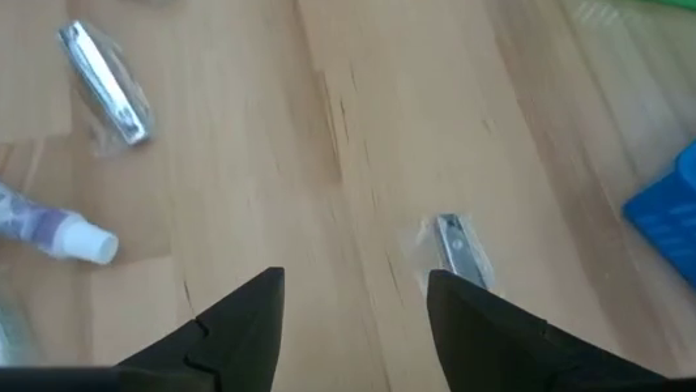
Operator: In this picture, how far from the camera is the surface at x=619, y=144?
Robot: It's 24.6 cm away.
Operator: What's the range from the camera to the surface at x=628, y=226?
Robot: The camera is 22.9 cm from the surface at x=628, y=226.
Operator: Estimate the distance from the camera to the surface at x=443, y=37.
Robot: I'd estimate 26.2 cm.
